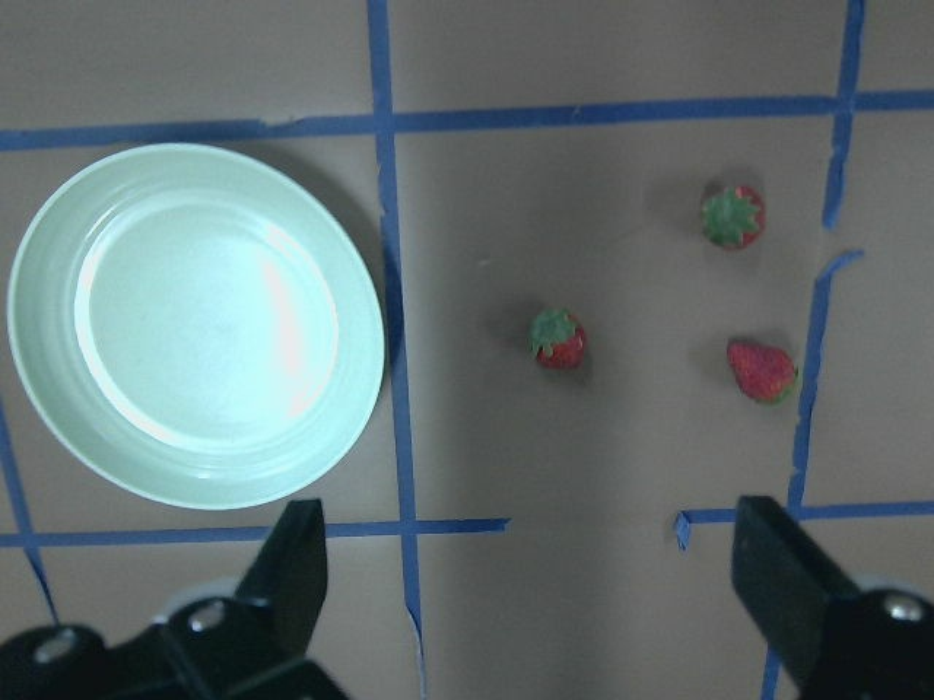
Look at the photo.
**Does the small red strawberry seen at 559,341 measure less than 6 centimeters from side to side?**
Yes

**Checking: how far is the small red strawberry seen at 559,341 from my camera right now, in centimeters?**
The range from the camera to the small red strawberry seen at 559,341 is 37.0 centimeters.

